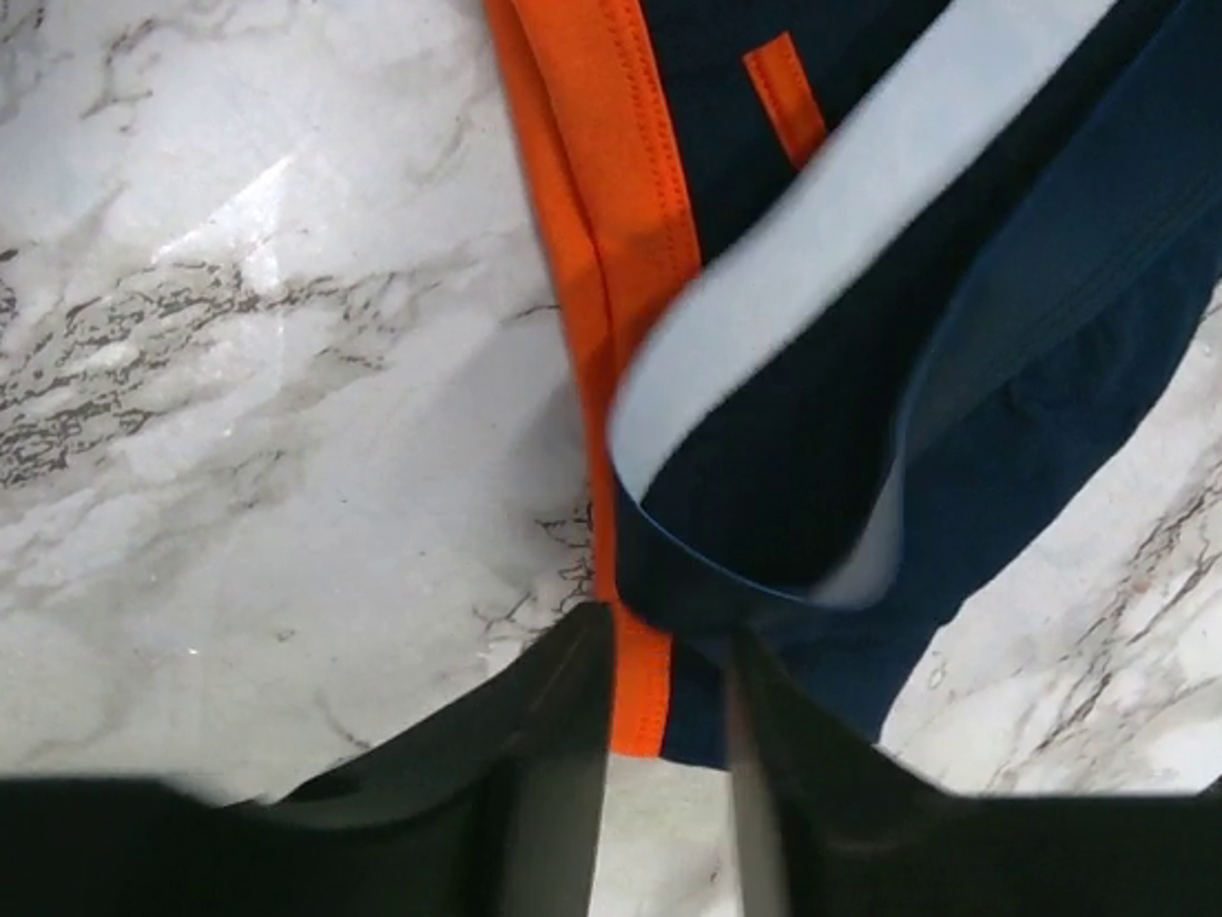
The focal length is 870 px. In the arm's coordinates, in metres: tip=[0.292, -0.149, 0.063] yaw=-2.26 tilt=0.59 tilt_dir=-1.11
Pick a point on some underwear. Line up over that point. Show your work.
Underwear: pixel (848, 377)
Spot straight below the gripper: (615, 574)
Offset right in the image ≈ 0.049 m
Offset up in the image ≈ 0.039 m
Image right, in the arm's axes = (cos(yaw), sin(yaw)) = (cos(-2.26), sin(-2.26)) = (-0.636, -0.772)
Image up, in the arm's axes = (-sin(yaw), cos(yaw)) = (0.772, -0.636)
Move = offset right × image right + offset up × image up = 0.049 × (-0.636, -0.772) + 0.039 × (0.772, -0.636) = (-0.001, -0.063) m
Goal = tip + move = (0.292, -0.149) + (-0.001, -0.063) = (0.291, -0.212) m
Length of the move = √((-0.001)² + (-0.063)²) = 0.063 m
Lined up already (within 0.02 m)? 0.063 ≥ 0.02, so no
